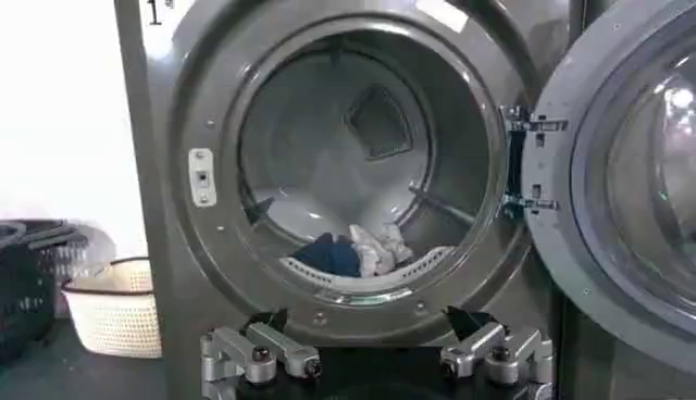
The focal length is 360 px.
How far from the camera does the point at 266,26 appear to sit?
0.226 m

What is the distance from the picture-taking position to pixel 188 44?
0.217 metres

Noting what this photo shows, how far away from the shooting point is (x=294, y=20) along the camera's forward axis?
22.5cm

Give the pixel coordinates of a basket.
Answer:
(111, 308)
